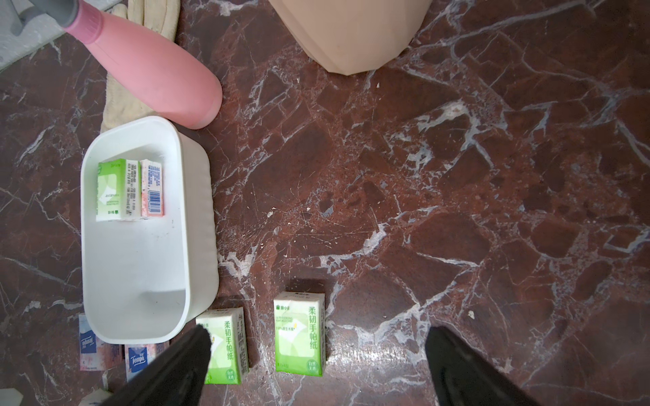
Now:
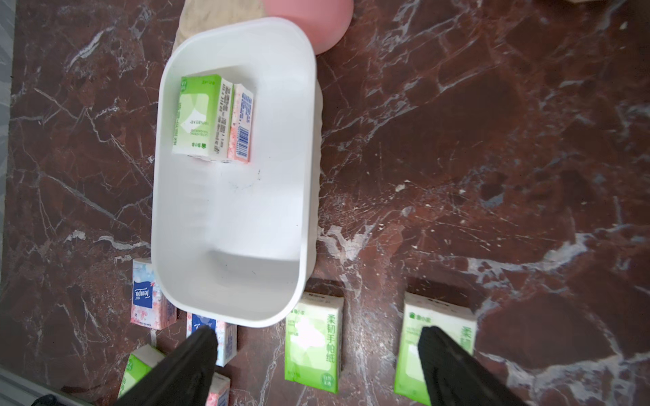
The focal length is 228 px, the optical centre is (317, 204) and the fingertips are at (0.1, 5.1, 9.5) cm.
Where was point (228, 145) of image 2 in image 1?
[140, 207]
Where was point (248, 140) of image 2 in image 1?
[160, 199]
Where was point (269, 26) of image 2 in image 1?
[151, 122]
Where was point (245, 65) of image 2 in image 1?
[149, 144]
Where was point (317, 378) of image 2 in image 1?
[223, 375]
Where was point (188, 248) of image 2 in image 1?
[123, 294]
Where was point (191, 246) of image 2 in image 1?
[126, 292]
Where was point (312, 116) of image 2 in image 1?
[183, 179]
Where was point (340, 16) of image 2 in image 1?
[206, 103]
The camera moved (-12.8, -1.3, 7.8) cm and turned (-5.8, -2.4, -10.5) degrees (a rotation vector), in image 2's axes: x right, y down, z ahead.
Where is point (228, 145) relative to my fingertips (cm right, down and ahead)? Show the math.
In image 1: (140, 207)
Lens distortion: small
Without the rotation = (140, 207) rotated by (5.8, 2.4, 10.5) degrees = (157, 153)
Parallax in x = 157 - 228 = -71 px
Pixels from centre = 157 - 317 = -160 px
Depth = (focal length * move right - pixels from centre * move ahead) / parallax = (228 * (-12.8) - (-160) * 7.8) / (-71) = (-2918.4 - (-1248)) / (-71) = -1670.4 / (-71) = 23.5 cm
Right of the camera ≈ -9.2 cm
Down from the camera ≈ -5.6 cm
From the fingertips = (right, down, depth) - fingertips = (-9.2, -5.6, 23.5) - (0.1, 5.1, 9.5) = (-9.3, -10.7, 14.0) cm
Between the fingers? no
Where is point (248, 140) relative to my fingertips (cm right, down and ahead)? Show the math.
In image 1: (160, 199)
Lens distortion: small
Without the rotation = (160, 199) rotated by (5.8, 2.4, 10.5) degrees = (177, 149)
Parallax in x = 177 - 248 = -71 px
Pixels from centre = 177 - 317 = -140 px
Depth = (focal length * move right - pixels from centre * move ahead) / parallax = (228 * (-12.8) - (-140) * 7.8) / (-71) = (-2918.4 - (-1092)) / (-71) = -1826.4 / (-71) = 25.7 cm
Right of the camera ≈ -7.8 cm
Down from the camera ≈ -6.7 cm
From the fingertips = (right, down, depth) - fingertips = (-7.8, -6.7, 25.7) - (0.1, 5.1, 9.5) = (-7.9, -11.8, 16.2) cm
Between the fingers? no
